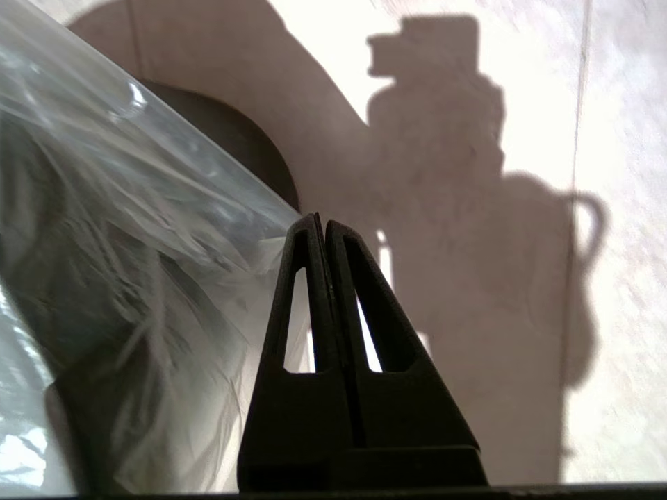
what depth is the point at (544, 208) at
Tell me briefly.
Its depth is about 30.8 centimeters.
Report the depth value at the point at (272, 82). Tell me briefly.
I'd say 31.2 centimeters.
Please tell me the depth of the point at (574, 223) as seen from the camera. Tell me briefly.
Maybe 30.8 centimeters.
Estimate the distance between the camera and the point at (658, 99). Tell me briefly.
Somewhere near 27.7 centimeters.
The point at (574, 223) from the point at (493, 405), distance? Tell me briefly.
Estimated: 15.2 centimeters.
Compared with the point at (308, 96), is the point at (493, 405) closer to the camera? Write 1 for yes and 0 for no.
0
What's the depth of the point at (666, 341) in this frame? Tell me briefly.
32.4 centimeters, roughly.
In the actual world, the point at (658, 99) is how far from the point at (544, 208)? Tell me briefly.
Around 8.4 centimeters, point to point.
